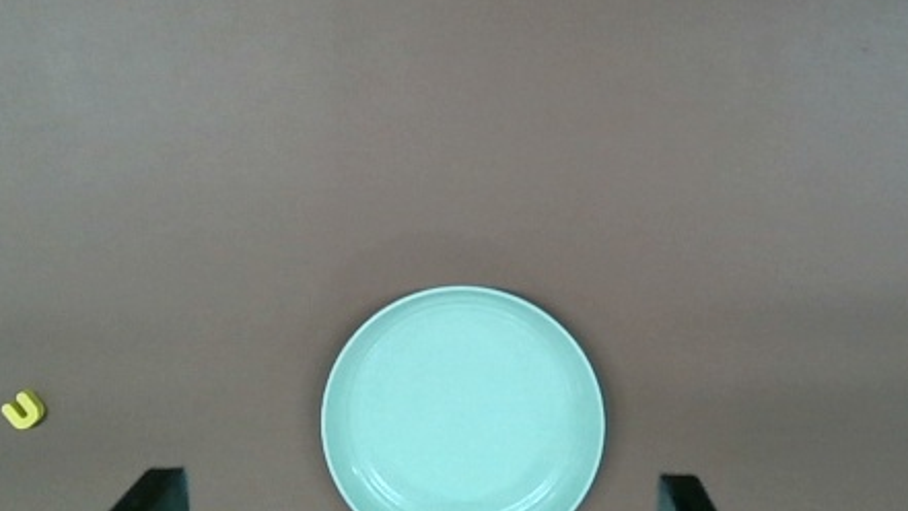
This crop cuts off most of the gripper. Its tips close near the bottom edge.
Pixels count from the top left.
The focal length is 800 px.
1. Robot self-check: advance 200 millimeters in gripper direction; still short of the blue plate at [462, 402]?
yep
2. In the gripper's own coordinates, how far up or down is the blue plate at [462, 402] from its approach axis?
down: 132 millimeters
